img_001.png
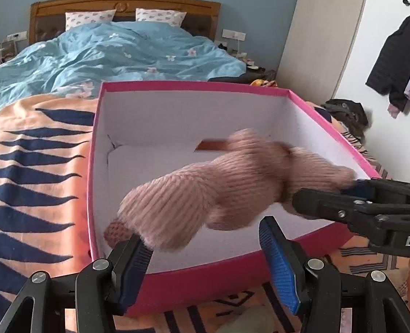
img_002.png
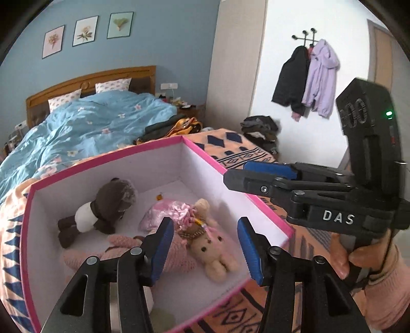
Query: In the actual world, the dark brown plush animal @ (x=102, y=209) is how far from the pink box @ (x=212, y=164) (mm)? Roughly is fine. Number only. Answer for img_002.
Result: 174
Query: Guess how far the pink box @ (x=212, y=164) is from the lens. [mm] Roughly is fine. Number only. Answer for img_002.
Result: 228
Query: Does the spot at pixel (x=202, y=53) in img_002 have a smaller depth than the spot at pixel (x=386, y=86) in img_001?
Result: no
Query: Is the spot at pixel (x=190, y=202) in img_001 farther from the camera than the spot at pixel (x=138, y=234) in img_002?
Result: no
